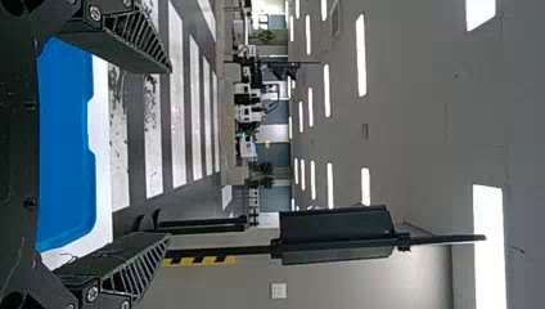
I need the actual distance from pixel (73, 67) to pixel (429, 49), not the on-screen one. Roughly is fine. 10 feet
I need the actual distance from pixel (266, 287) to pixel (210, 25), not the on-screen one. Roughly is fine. 18 feet
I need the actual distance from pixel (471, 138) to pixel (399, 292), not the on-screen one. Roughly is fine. 5 feet
